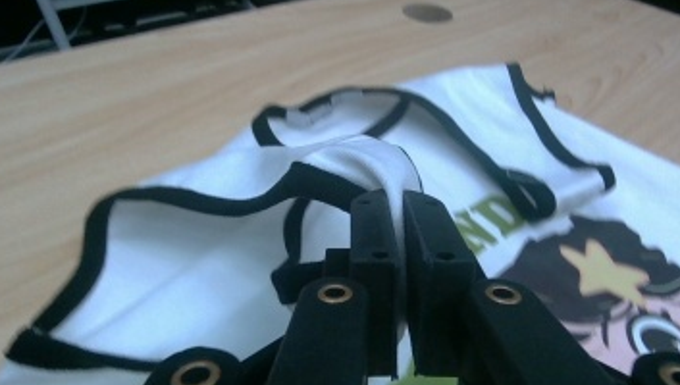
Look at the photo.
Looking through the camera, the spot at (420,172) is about 22.8 centimeters away.
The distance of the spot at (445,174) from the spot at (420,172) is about 1.4 centimeters.
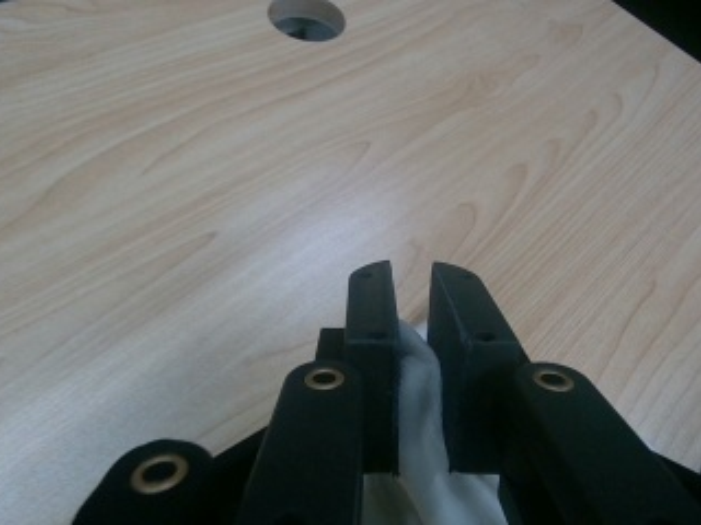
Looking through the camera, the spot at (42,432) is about 16.6 centimeters away.
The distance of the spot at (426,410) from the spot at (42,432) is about 14.6 centimeters.
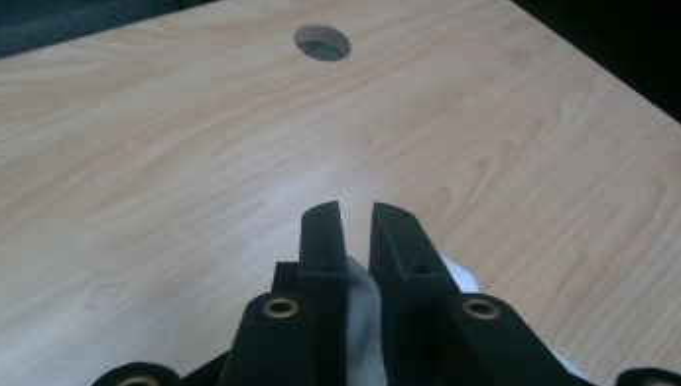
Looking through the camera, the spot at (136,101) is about 28.6 centimeters away.
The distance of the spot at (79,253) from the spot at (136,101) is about 11.6 centimeters.
